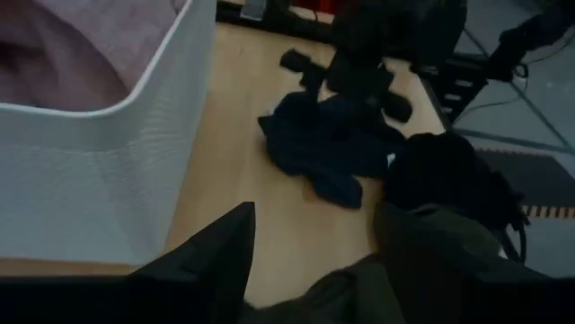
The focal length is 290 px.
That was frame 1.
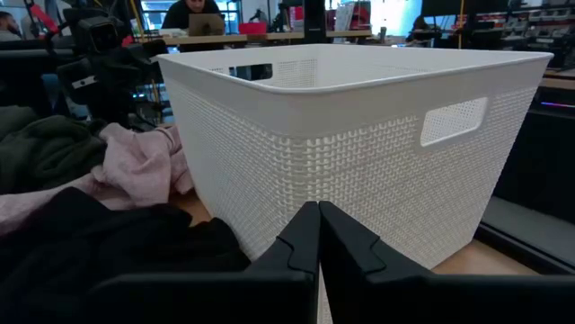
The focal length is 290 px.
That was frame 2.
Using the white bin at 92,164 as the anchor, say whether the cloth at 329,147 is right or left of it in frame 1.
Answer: right
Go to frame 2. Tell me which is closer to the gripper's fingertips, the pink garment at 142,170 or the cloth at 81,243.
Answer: the cloth
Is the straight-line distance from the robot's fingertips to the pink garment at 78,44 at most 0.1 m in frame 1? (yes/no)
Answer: no
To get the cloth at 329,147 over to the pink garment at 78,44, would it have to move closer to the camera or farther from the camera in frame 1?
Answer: closer
